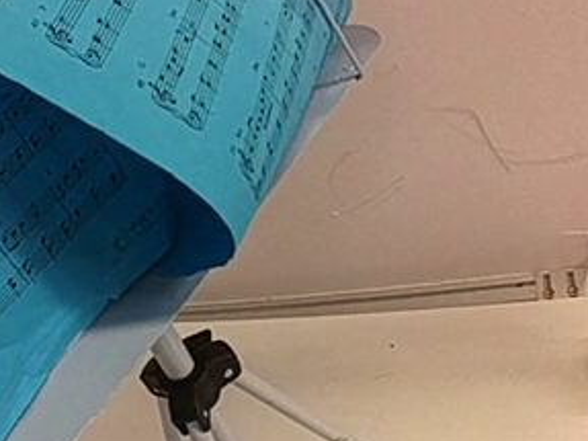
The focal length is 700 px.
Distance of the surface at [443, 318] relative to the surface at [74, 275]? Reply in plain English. Around 23.2 inches.
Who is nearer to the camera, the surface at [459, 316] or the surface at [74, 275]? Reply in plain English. The surface at [74, 275] is closer.
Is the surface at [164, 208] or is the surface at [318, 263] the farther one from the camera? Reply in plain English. Probably the surface at [318, 263].
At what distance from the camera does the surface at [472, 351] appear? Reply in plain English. 29.2 inches.
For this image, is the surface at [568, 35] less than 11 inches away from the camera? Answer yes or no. No.
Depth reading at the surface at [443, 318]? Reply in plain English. Somewhere near 31.1 inches.
